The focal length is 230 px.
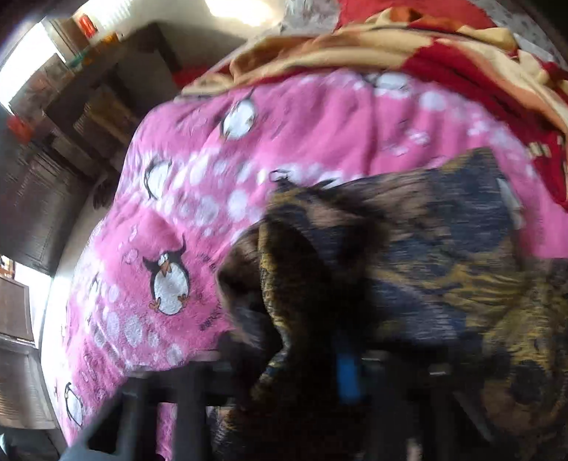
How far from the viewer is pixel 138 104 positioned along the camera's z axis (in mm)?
1259

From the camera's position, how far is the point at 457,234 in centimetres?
7.1

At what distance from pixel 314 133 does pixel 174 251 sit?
0.403 ft

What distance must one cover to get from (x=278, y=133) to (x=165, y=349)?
16.2 centimetres

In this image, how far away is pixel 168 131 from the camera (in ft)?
0.628

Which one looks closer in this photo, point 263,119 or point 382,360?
point 382,360

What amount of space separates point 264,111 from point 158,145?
12.7 cm

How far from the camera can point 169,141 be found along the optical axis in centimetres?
19.0

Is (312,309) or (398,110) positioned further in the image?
(398,110)

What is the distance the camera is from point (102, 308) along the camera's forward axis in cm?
13.7

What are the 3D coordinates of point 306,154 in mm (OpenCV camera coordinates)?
(13, -46, 130)

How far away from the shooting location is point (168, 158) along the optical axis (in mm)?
195

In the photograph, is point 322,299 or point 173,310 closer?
point 322,299

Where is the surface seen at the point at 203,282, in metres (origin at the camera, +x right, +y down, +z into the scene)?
(-0.052, 0.033, 0.137)

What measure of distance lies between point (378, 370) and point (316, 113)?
14.5 centimetres

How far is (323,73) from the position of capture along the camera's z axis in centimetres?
14.4

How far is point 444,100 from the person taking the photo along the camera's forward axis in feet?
0.371
